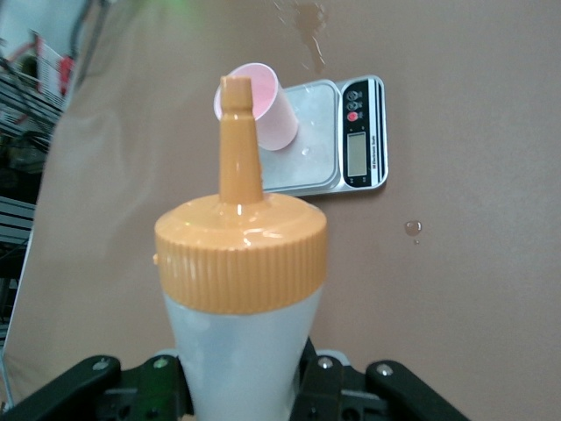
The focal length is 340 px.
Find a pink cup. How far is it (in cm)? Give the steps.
Position in the image: (273, 113)
Endpoints: (249, 63), (284, 146)
Span in pixels = sqrt((284 - 249)^2 + (146 - 63)^2) = 90 px
Actual span ≈ 10.1 cm
Depth = focal length * actual span / span in pixels = 340 * 10.1 / 90 = 38.2 cm
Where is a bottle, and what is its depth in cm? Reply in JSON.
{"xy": [242, 250], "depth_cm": 7.8}
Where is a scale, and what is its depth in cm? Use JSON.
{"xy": [337, 153], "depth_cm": 39.8}
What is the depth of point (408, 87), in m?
0.420
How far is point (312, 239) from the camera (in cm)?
11.0
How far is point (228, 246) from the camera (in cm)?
7.9
